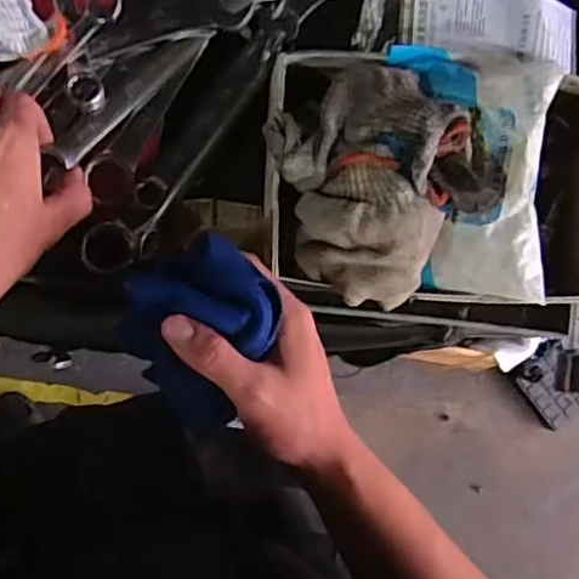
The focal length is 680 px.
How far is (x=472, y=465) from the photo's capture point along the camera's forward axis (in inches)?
59.95

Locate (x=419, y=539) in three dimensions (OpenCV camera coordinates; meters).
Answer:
(0.074, 0.143, 0.376)

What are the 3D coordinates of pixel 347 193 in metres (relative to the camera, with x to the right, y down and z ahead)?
(0.033, -0.054, 0.400)

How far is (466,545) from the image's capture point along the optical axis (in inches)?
60.00

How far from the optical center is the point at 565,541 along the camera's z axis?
1.55m

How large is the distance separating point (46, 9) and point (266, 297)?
23.3 cm

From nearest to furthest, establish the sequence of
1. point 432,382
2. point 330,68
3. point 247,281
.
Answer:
point 247,281
point 330,68
point 432,382

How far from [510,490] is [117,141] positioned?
1.37m

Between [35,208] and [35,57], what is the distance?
109 mm

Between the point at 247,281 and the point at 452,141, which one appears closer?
the point at 247,281

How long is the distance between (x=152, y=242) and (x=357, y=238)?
0.429 ft

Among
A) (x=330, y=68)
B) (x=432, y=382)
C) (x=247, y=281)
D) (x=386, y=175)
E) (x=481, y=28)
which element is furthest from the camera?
(x=432, y=382)

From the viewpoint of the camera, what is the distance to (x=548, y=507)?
60.89 inches

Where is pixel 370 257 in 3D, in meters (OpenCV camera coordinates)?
(0.047, -0.017, 0.397)

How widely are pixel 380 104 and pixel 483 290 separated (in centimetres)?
13.0

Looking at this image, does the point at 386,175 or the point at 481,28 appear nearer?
the point at 386,175

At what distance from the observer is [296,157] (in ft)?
1.33

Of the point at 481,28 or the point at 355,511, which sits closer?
the point at 355,511

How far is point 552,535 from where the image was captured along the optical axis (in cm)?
155.1

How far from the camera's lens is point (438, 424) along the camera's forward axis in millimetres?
1497

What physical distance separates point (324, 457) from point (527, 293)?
16.9 centimetres

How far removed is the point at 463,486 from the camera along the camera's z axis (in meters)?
1.52

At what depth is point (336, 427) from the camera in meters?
0.38
